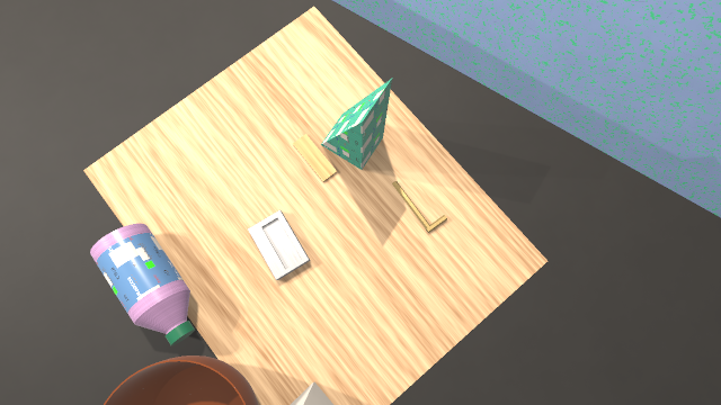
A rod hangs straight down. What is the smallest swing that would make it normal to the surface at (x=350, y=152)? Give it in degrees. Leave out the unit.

90

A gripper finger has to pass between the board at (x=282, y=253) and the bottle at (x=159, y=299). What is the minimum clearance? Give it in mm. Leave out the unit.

95

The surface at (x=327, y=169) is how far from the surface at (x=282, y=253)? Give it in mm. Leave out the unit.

129

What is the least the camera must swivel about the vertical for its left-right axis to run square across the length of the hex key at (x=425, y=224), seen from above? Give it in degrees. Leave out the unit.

36

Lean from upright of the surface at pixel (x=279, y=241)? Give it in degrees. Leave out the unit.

89

